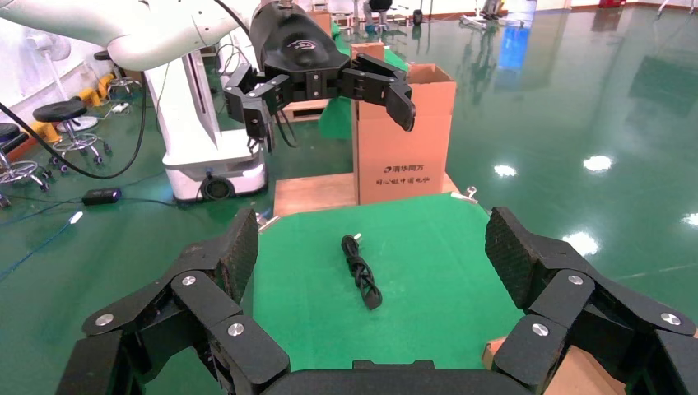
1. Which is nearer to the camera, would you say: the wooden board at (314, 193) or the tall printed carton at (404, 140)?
the tall printed carton
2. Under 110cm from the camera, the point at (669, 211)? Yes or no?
no
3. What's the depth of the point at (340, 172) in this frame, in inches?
approx. 99.0in
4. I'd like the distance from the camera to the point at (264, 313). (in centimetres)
approx. 69.9cm
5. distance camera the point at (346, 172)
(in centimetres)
approx. 251.3cm
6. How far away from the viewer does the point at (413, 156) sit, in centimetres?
approx. 167.1cm
